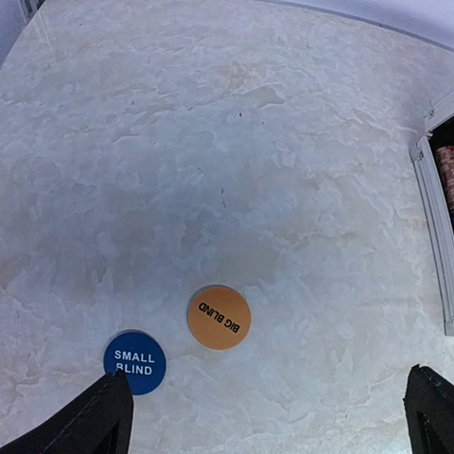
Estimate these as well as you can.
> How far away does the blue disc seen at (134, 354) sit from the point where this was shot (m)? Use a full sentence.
The blue disc seen at (134, 354) sits 0.226 m from the camera.
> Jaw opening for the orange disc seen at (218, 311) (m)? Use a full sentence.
Side to side, the width of the orange disc seen at (218, 311) is about 0.048 m.
